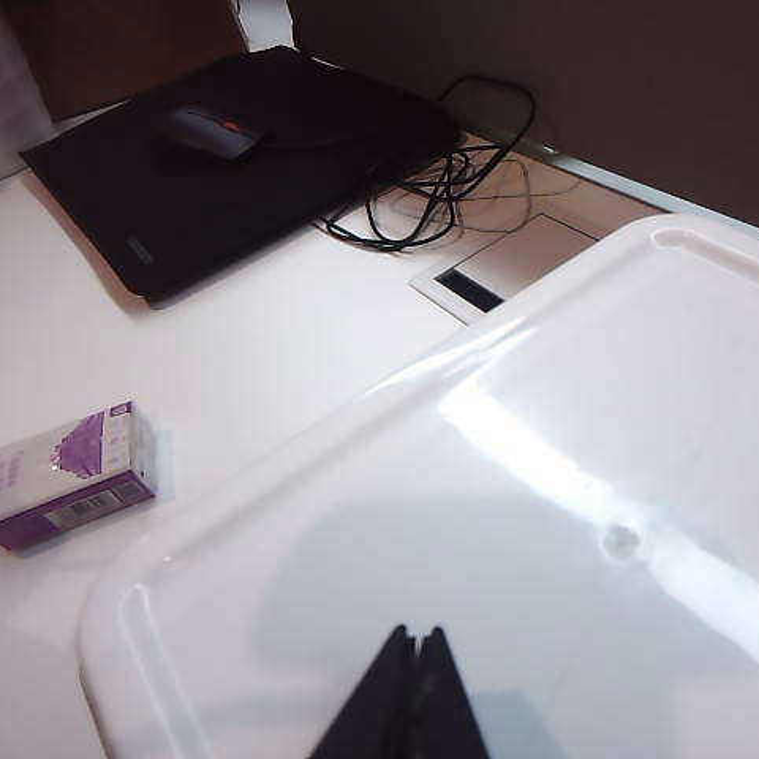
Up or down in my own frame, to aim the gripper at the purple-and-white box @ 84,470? Down.
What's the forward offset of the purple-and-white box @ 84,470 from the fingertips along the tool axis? 21.1 cm.
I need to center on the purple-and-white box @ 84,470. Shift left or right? Left.
